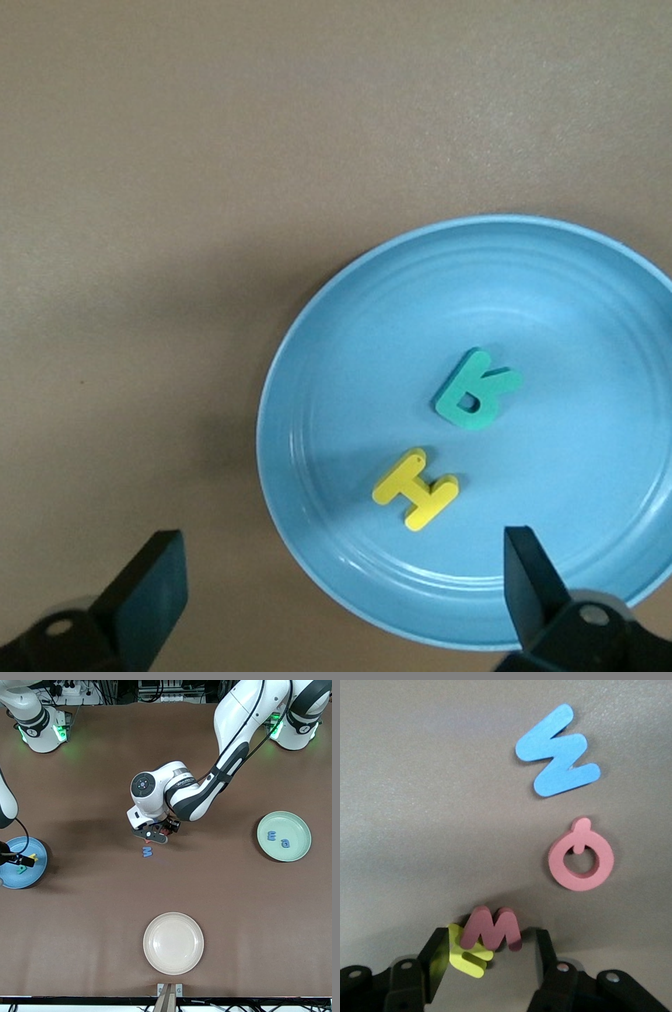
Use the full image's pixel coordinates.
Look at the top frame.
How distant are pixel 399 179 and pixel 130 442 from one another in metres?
0.17

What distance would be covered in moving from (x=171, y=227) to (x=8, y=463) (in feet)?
0.48

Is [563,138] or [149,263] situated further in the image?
[149,263]

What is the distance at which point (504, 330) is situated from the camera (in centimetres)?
22.7

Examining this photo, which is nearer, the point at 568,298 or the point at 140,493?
the point at 568,298

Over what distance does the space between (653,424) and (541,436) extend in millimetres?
48

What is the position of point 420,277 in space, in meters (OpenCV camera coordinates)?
(0.035, -0.024, 0.223)

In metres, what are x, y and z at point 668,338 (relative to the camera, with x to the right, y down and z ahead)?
(0.136, 0.001, 0.210)

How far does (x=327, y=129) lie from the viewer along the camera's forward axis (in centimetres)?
22.2

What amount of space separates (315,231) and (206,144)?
57mm

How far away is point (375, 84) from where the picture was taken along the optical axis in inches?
8.47

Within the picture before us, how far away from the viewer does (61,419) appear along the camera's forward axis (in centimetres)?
26.8

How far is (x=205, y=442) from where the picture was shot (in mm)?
262

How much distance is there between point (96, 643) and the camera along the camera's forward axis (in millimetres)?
102

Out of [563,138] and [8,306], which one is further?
[8,306]

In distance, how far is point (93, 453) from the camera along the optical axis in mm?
270

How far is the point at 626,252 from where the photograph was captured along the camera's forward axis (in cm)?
19.3

